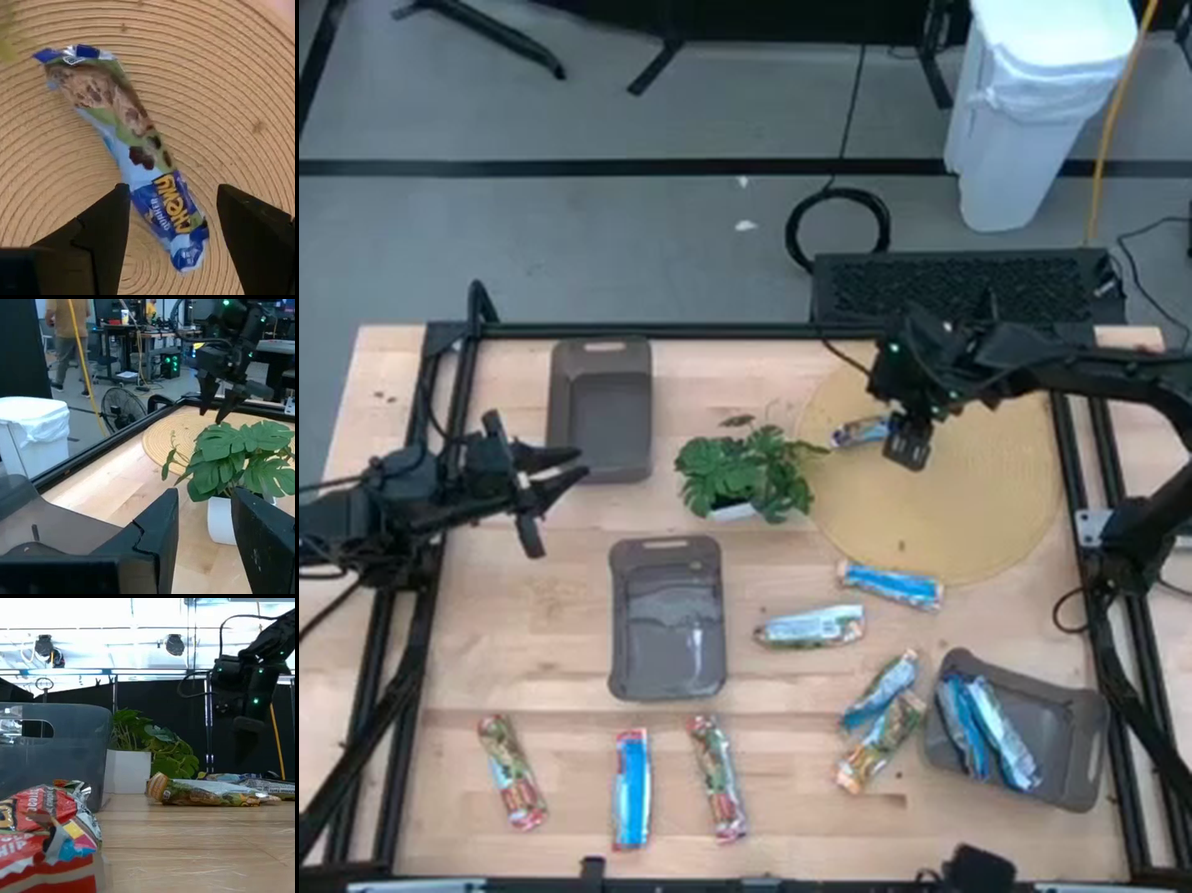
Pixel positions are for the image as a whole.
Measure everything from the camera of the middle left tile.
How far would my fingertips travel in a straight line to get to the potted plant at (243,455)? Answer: 13 cm
